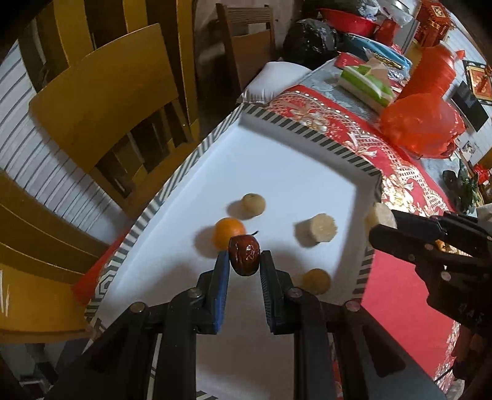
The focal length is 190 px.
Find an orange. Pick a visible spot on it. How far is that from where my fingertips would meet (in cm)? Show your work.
Where the fingertips would meet: at (244, 256), depth ≈ 13.1 cm
Orange: at (228, 228), depth ≈ 16.8 cm
Ahead = object depth - fingertip depth = 16.8 - 13.1 = 3.7 cm
Right of the fingertips ≈ -1.5 cm
Down from the fingertips ≈ -1.6 cm
Distance = sqrt(ahead^2 + right^2 + down^2) = sqrt(3.7^2 + (-1.5)^2 + (-1.6)^2) = 4.3 cm
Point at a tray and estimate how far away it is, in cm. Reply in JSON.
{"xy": [304, 175], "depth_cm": 23.8}
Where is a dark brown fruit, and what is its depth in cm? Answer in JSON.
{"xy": [243, 246], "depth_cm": 11.9}
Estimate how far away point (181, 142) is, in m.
0.701
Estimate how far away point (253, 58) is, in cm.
61.3
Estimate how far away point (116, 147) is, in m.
0.489
